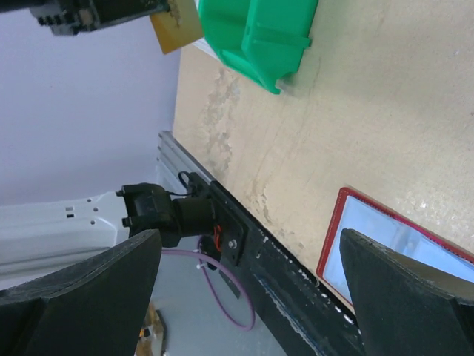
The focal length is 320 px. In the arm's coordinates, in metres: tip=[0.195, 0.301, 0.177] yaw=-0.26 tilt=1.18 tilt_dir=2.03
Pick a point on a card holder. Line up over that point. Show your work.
Card holder: pixel (406, 237)
Spot straight below the gripper: (438, 213)
Error right in the image ~ -0.022 m
Error up in the image ~ -0.021 m
Image right, in the arm's axes = (cos(yaw), sin(yaw)) = (cos(-0.26), sin(-0.26)) = (0.966, -0.257)
Image up, in the arm's axes = (-sin(yaw), cos(yaw)) = (0.257, 0.966)
Move = error right * image right + error up * image up = -0.022 * (0.966, -0.257) + (-0.021) * (0.257, 0.966) = (-0.027, -0.015) m
New position = tip + move = (0.195, 0.301) + (-0.027, -0.015) = (0.168, 0.286) m
Length of the move = sqrt((-0.027)**2 + (-0.015)**2) = 0.031 m
Lined up before the move (within 0.02 m)? 0.031 >= 0.02, so no
